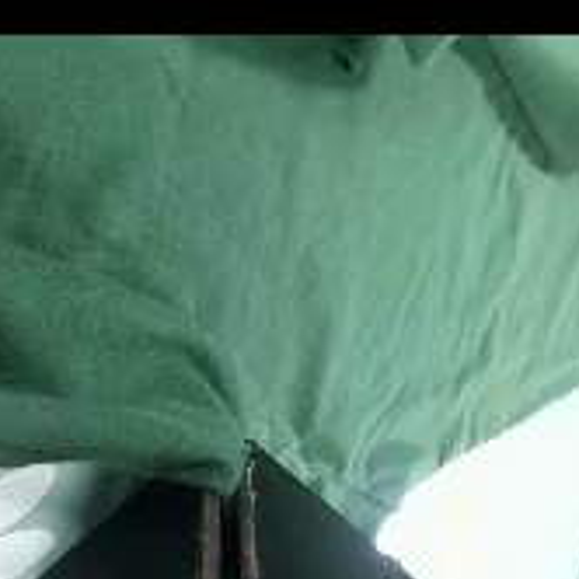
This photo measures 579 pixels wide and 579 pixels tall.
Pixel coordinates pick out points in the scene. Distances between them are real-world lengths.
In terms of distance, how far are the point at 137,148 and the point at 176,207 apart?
2.1 cm

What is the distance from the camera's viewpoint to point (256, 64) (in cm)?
22.2

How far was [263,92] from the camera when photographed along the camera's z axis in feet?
0.744

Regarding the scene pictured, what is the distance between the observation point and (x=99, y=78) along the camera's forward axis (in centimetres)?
18.6

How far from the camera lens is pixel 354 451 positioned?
0.305m

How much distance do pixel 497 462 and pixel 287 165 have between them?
25.7 cm

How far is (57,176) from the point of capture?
0.184 meters

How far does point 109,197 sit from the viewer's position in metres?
0.196

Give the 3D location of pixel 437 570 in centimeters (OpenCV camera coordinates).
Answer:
(7.5, 14.2, 42.0)

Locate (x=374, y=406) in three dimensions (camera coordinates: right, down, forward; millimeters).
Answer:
(32, 43, 312)

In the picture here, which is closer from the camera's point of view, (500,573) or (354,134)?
(354,134)

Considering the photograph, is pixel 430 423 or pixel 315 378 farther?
pixel 430 423

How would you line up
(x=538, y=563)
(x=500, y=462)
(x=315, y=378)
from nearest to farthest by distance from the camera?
(x=315, y=378)
(x=500, y=462)
(x=538, y=563)

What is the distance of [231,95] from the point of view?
0.219 metres

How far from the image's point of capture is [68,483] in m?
0.214

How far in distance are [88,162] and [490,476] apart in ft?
1.033

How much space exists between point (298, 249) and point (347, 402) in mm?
68

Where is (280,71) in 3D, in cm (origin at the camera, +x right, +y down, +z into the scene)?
(-0.2, -5.9, 23.0)

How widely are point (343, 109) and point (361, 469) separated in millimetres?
140

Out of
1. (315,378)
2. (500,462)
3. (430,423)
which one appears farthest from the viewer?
(500,462)

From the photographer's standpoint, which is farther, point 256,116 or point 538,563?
point 538,563

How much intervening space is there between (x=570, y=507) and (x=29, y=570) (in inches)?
17.44

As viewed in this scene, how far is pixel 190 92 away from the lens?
208 millimetres
